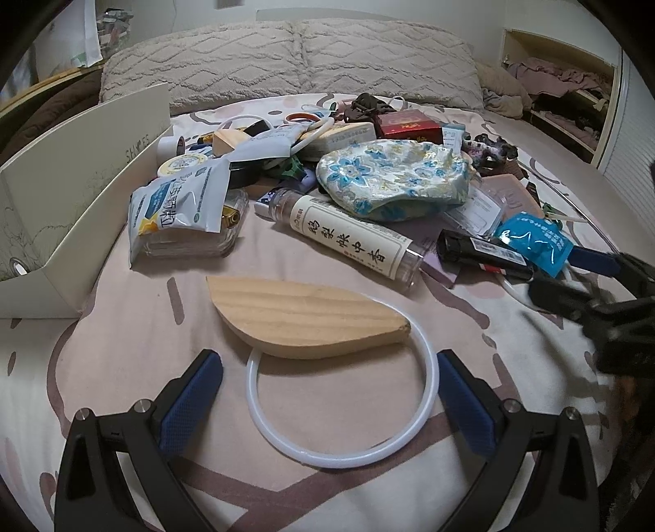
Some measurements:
**Question:** Measure the straight-line distance from the point at column 430, row 392 to the point at column 464, row 282. Use cm.
**Answer:** 8.0

**Question:** Camera distance of the point at column 464, row 282, in cm?
**Answer:** 14.1

**Question:** how far away is the point at column 430, row 392 from the camera in this shot
Use cm.
**Answer:** 9.1

**Question:** Depth of the point at column 334, row 110 from the viewer, in cm?
**Answer:** 32.3

**Question:** How far away does the point at column 277, row 288 sit from the point where this was shot, in cm?
**Answer:** 11.0

